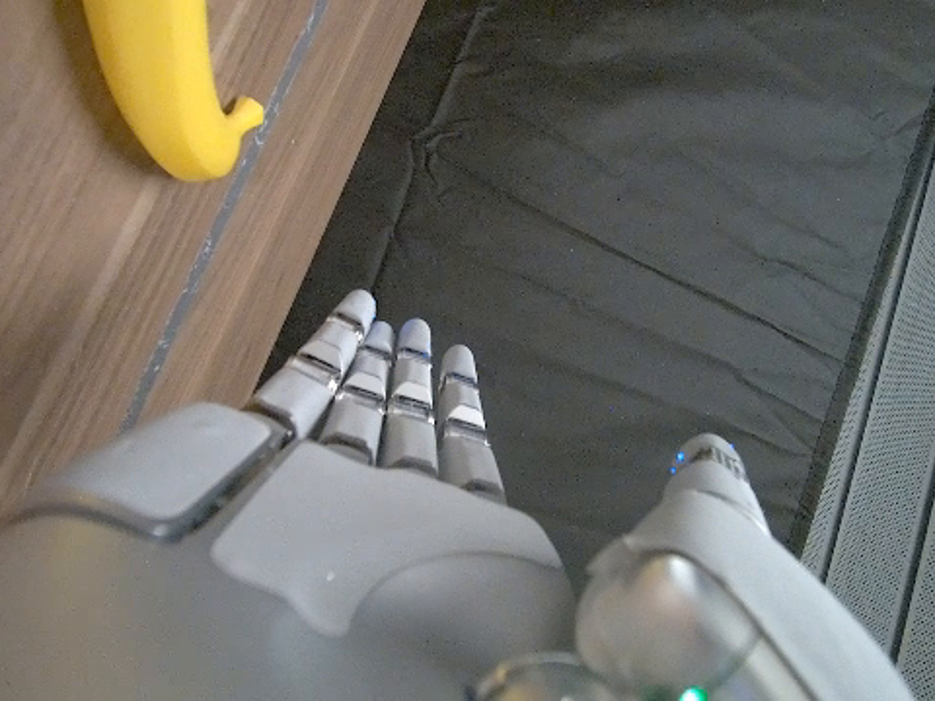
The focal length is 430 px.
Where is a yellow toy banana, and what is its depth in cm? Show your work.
Location: (149, 32)
Opposite edges: (120, 105), (210, 58)
Apparent span = sqrt((210 - 120)^2 + (105 - 58)^2) = 102 px
True span ≈ 3.7 cm
Distance from the camera = focal length * true span / apparent span = 430 * 3.7 / 102 = 15.6 cm
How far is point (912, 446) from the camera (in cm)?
116.1
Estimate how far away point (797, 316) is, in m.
0.70
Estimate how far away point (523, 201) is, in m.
0.62
